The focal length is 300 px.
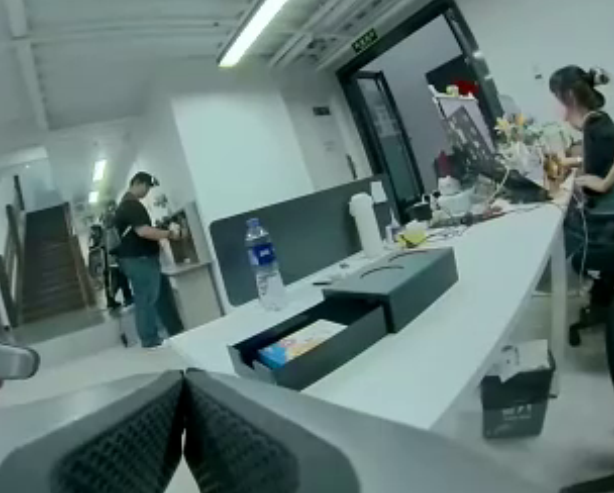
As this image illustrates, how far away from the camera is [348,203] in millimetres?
1093

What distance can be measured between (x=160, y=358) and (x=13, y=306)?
2.187m

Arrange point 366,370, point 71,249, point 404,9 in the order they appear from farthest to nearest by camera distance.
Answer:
point 404,9 > point 71,249 > point 366,370

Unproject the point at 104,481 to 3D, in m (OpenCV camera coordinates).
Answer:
(-0.043, 0.061, 0.054)

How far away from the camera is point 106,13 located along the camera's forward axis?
5.179 ft

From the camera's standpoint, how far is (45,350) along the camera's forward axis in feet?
8.019

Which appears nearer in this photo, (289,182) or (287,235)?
(287,235)

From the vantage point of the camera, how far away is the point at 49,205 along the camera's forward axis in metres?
2.850

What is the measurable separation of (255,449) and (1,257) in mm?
4231

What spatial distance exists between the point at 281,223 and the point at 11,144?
373.6 centimetres

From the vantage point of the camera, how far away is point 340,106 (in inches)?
166.63

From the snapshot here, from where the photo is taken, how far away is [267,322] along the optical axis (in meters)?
0.690

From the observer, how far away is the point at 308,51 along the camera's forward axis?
3657 millimetres

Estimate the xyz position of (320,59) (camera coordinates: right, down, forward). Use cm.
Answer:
(32.1, -251.3, 388.5)

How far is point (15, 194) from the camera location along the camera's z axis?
8.417ft

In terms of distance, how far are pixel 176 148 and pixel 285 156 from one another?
1.243 m

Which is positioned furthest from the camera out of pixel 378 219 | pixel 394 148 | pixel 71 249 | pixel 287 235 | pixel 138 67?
pixel 394 148

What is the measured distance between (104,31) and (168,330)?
2908 mm

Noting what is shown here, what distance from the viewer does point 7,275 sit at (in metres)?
2.481

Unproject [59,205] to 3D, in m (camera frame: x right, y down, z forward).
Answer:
(-3.037, -0.483, 2.935)

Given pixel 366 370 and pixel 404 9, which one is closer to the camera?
pixel 366 370

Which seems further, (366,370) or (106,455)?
(366,370)

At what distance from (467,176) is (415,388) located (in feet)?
4.767
